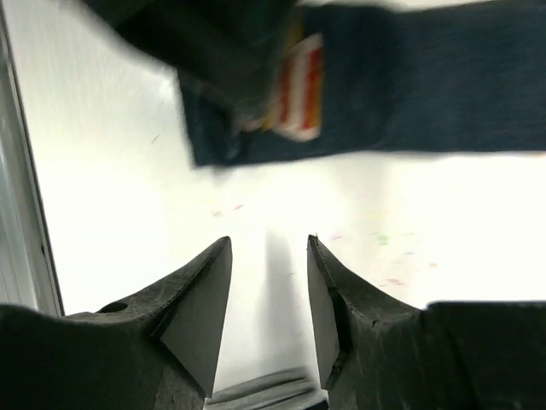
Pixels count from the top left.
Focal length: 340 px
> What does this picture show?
A robot gripper's black fingers are over a white surface with faint coloured marks, with dark blue fabric and a blurry dark object near the top, a striped grey item at the bottom and a metallic strip along the left edge.
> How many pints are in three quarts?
There are six pints in three quarts.
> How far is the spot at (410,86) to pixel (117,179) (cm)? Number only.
18.1
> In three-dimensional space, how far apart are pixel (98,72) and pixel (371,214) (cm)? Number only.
18.5
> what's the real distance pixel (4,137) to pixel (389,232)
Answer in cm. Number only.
24.4
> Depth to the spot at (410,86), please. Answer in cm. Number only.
18.3
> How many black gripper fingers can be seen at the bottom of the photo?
There are two black gripper fingers.
